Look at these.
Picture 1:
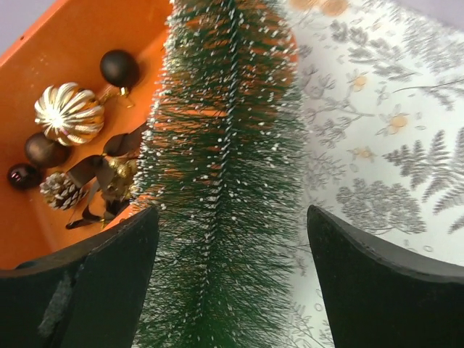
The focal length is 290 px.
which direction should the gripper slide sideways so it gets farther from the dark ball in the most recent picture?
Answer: Right.
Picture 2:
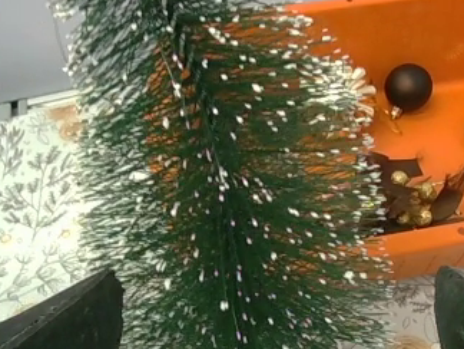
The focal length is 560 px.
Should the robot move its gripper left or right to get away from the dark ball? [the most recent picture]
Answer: Left.
